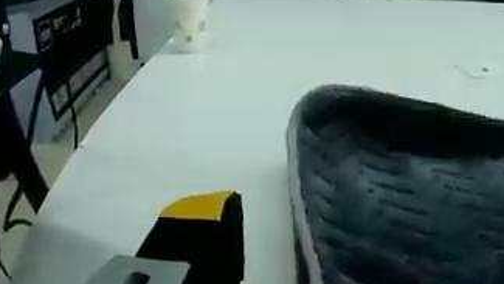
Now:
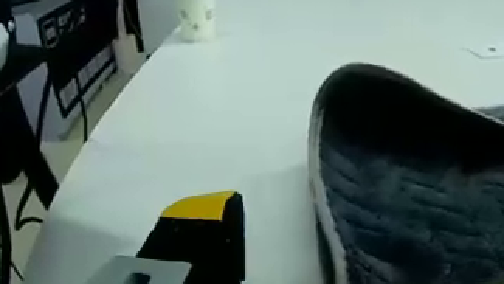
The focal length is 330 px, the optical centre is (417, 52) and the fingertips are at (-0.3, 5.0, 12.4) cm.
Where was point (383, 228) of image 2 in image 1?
[360, 249]
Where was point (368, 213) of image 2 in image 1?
[346, 234]
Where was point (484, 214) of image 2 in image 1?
[463, 239]
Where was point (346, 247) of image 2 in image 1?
[323, 267]
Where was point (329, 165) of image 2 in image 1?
[308, 185]
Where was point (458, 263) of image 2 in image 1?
out of view
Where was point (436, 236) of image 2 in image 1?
[413, 259]
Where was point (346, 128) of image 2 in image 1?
[325, 150]
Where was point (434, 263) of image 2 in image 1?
out of view
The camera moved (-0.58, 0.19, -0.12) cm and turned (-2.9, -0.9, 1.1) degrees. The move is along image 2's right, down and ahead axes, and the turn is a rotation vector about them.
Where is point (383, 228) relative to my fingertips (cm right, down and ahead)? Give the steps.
In image 1: (360, 249)
Lens distortion: too large to triangulate
Depth ≈ 14.9 cm
Right of the camera ≈ -1.7 cm
Down from the camera ≈ 8.9 cm
Offset = (right, down, depth) - fingertips = (-1.7, 8.9, 14.9) - (-0.3, 5.0, 12.4) = (-1.4, 3.9, 2.5) cm
If I closed now, would that point be between the fingertips? no
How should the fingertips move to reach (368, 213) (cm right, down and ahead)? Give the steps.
In image 1: (346, 234)
Lens distortion: too large to triangulate
Depth ≈ 15.9 cm
Right of the camera ≈ -2.6 cm
Down from the camera ≈ 8.6 cm
Offset = (right, down, depth) - fingertips = (-2.6, 8.6, 15.9) - (-0.3, 5.0, 12.4) = (-2.3, 3.6, 3.5) cm
If I closed now, would that point be between the fingertips? no
